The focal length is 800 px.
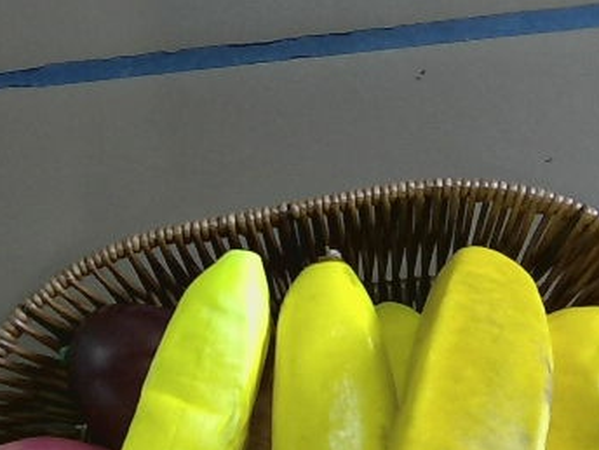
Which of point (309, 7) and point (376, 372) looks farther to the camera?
point (309, 7)

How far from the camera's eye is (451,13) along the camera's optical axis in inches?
13.98

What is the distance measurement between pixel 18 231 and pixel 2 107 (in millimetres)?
57

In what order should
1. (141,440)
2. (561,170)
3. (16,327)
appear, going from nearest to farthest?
(141,440), (16,327), (561,170)

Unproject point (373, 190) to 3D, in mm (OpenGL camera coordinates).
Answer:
(27, 12, -300)

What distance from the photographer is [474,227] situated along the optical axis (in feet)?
1.033

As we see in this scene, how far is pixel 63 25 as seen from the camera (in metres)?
0.367

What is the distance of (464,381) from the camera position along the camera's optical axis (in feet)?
0.710

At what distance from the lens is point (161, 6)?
365 millimetres

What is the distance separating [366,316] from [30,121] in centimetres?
19.2

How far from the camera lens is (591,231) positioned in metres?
0.297

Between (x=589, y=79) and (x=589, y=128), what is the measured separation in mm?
21

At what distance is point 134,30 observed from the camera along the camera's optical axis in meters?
0.364

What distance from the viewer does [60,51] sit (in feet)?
1.199

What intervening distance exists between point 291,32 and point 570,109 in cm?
12.3

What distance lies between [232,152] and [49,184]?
0.273 feet

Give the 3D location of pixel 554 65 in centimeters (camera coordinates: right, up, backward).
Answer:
(10.8, 6.7, -34.9)

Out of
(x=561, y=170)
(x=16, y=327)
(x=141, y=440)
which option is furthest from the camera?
(x=561, y=170)

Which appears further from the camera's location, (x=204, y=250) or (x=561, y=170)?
(x=561, y=170)

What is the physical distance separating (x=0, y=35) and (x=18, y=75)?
0.069 feet

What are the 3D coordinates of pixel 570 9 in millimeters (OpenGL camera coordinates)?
(115, 91, -352)

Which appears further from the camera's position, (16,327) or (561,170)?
(561,170)

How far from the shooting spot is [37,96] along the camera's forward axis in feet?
1.192
